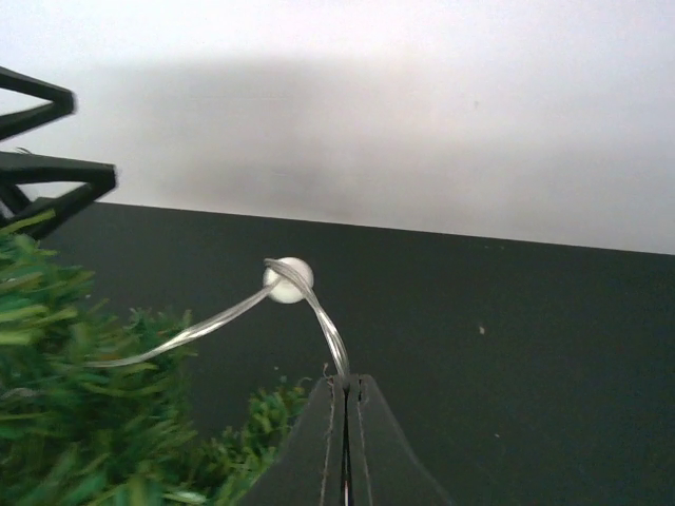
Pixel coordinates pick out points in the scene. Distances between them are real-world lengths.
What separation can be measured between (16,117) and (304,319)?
0.325 metres

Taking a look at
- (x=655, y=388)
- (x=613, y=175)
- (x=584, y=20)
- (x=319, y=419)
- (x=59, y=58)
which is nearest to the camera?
(x=319, y=419)

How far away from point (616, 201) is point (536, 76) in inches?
6.90

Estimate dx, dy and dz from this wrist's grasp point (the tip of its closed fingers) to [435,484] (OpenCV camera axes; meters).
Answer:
(0.010, -0.003, -0.042)

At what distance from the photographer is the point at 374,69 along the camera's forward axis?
415 millimetres

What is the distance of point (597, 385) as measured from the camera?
0.388 meters

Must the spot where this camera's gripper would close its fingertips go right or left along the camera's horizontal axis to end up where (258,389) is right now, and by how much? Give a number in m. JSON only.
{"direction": "left", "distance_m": 0.082}

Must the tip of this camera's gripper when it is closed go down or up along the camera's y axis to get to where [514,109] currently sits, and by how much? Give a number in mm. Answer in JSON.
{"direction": "up", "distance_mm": 177}

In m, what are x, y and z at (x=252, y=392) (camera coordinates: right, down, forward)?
(-0.085, 0.146, 0.435)

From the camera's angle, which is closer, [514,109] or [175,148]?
[514,109]

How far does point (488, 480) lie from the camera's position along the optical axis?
13.76 inches

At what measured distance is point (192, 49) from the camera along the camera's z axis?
455 millimetres

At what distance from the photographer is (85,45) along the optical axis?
49.1 centimetres

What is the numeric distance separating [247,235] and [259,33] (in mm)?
274

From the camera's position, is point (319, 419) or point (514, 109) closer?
point (319, 419)

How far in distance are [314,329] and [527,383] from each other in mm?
228

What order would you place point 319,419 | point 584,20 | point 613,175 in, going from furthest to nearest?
point 613,175 → point 584,20 → point 319,419

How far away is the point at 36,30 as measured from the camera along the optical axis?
0.496m

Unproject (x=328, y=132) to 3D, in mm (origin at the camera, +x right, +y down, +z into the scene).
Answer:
(-6, -143, 484)

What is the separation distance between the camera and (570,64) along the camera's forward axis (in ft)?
1.188

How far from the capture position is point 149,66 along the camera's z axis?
1.603ft

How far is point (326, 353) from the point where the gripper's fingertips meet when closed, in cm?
36.6

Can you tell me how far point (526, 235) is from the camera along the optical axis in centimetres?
51.2

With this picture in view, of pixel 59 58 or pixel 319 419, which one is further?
pixel 59 58

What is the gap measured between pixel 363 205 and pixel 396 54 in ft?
0.661

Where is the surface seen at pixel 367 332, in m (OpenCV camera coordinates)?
(0.038, 0.088, 0.463)

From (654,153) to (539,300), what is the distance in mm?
182
